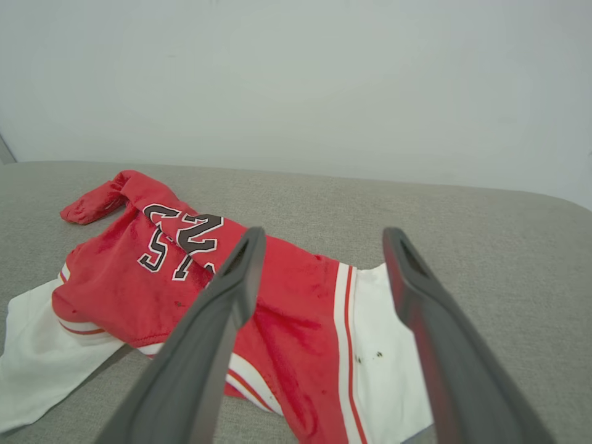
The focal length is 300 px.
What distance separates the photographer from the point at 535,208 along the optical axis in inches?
15.81

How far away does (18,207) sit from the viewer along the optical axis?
0.44 metres

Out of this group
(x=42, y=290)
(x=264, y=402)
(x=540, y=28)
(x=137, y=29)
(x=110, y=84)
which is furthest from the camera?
(x=110, y=84)

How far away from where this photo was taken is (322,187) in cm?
46.0

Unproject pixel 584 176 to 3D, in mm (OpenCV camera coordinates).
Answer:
(581, -92, 546)

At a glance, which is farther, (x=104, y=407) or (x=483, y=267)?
(x=483, y=267)

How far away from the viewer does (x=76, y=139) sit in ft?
2.48

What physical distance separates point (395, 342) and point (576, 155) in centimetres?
59.3

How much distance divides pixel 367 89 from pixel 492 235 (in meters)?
0.35

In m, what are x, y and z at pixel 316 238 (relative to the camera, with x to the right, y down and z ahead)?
(0.023, 0.019, 0.347)

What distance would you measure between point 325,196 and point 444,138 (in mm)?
313

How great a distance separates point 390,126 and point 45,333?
58.1cm

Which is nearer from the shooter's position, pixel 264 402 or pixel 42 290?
pixel 264 402

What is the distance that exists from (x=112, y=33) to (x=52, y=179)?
12.23 inches

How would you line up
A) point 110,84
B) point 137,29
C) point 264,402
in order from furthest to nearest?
1. point 110,84
2. point 137,29
3. point 264,402

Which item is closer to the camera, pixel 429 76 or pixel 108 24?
pixel 429 76

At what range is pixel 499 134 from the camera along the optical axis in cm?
54.1

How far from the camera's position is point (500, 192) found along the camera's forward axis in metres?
0.44

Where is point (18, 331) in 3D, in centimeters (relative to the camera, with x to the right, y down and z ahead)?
(-24.4, 9.6, 27.2)

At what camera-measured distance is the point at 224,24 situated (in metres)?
0.54

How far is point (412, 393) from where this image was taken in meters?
0.21

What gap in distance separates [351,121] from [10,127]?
852 mm

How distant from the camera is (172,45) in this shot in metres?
0.58
